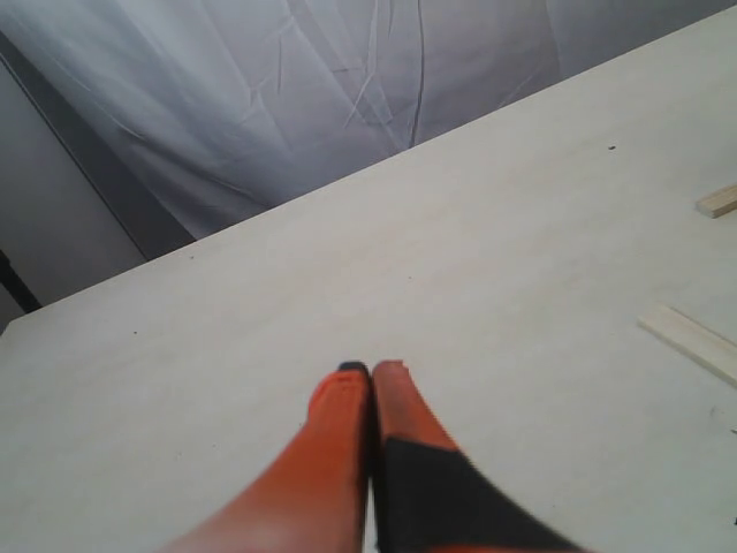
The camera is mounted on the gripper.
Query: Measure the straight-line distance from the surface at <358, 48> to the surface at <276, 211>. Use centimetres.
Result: Approximately 25.8 cm.
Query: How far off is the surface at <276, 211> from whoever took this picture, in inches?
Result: Approximately 27.0 in.
